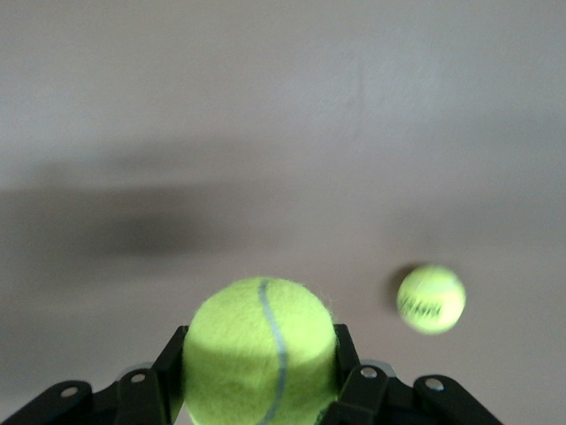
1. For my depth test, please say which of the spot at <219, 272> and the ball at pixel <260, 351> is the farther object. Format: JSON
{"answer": "spot at <219, 272>"}
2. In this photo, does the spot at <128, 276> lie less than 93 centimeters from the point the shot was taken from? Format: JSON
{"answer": true}
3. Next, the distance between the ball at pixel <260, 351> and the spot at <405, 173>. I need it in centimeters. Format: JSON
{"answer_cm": 30.8}
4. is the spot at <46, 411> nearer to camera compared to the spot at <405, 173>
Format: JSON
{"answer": true}
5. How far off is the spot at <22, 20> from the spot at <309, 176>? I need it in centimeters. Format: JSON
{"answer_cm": 30.7}
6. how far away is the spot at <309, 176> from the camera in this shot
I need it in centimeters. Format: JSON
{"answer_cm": 37.1}
